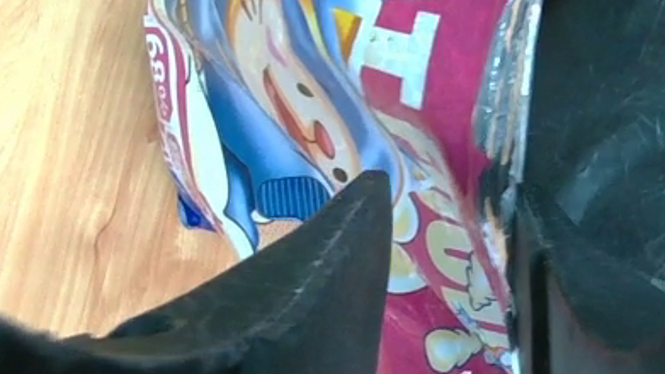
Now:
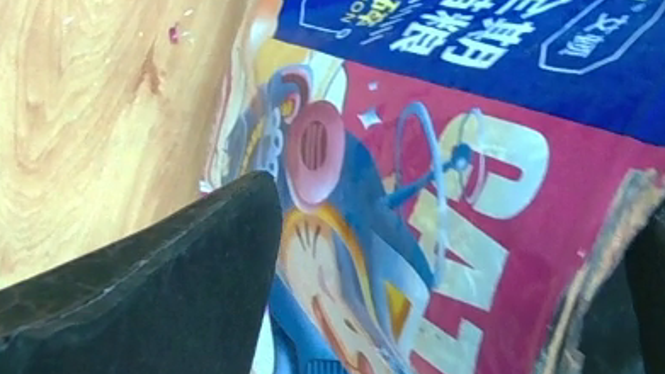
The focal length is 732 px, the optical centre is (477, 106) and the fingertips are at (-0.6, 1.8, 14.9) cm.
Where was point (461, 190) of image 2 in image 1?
out of view
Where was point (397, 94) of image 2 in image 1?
out of view
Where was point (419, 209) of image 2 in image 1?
out of view
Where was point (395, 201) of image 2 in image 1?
out of view
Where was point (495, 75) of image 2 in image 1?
out of view
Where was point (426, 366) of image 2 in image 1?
[376, 76]
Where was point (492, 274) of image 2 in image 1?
out of view
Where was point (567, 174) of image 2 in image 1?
out of view
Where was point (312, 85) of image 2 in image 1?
out of view
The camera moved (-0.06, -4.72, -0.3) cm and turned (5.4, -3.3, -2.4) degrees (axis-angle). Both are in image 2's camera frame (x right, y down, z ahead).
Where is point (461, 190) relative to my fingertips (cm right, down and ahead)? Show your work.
Match in image 1: out of view, so can't triangulate
Estimated depth: about 16.1 cm
Right of the camera = (x - centre x) * depth / focal length = (461 - 477) * 16.1 / 732 = -0.4 cm
Down from the camera = (y - centre y) * depth / focal length = (190 - 106) * 16.1 / 732 = 1.8 cm
Offset = (right, down, depth) - fingertips = (-0.4, 1.8, 16.1) - (-0.6, 1.8, 14.9) = (0.2, 0.0, 1.2) cm
Would closing now pinch that exact spot? maybe
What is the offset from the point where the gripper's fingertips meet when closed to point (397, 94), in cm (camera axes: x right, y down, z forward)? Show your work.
Match in image 1: out of view, so can't triangulate
Estimated depth: about 19.1 cm
Right of the camera = (x - centre x) * depth / focal length = (397 - 477) * 19.1 / 732 = -2.1 cm
Down from the camera = (y - centre y) * depth / focal length = (94 - 106) * 19.1 / 732 = -0.3 cm
Offset = (right, down, depth) - fingertips = (-2.1, -0.3, 19.1) - (-0.6, 1.8, 14.9) = (-1.5, -2.1, 4.2) cm
Would closing now pinch that exact spot? no
